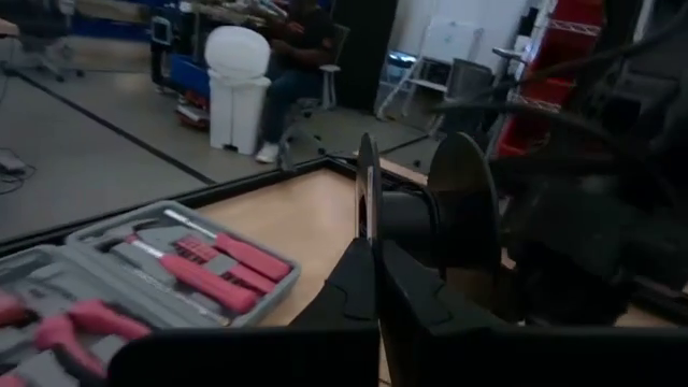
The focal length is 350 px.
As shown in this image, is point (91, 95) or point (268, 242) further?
point (91, 95)

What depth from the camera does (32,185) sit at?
6.156 ft

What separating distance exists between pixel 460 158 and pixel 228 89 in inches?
107.68

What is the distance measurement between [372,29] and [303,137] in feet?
4.605

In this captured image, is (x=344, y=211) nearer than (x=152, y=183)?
Yes

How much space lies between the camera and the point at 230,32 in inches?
96.52

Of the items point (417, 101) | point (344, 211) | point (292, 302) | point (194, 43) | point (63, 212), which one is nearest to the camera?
point (292, 302)

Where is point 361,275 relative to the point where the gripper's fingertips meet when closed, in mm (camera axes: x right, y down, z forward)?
(-7, -1, -31)

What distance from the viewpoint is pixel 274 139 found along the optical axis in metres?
2.787

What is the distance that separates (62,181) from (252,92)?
1.281 meters

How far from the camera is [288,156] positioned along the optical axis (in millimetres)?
641

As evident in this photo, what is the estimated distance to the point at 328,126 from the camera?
3.704 m

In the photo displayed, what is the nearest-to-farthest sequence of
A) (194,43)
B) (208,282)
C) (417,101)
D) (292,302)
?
(208,282)
(292,302)
(194,43)
(417,101)

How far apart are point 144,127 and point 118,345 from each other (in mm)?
3203

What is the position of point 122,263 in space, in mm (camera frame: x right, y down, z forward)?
(-210, 63, 323)

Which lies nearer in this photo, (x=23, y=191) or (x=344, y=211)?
(x=344, y=211)

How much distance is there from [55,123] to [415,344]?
11.501ft

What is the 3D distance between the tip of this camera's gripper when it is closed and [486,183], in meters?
0.049

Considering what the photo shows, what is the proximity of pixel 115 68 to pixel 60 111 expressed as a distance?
5.504 feet

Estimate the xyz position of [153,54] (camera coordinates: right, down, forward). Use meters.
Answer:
(-2.055, -1.516, 3.677)

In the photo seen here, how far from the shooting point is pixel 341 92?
384.1 centimetres

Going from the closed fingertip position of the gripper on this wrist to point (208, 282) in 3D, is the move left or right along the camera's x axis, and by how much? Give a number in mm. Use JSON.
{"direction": "left", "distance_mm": 136}

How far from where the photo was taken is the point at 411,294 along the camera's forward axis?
0.072 metres

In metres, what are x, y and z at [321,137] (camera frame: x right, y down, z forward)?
(-0.231, -0.567, 3.319)

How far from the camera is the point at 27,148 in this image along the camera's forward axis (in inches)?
87.47

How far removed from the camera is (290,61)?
8.859 ft

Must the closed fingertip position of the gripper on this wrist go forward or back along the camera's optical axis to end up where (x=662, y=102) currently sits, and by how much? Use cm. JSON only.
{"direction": "forward", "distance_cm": 5.2}
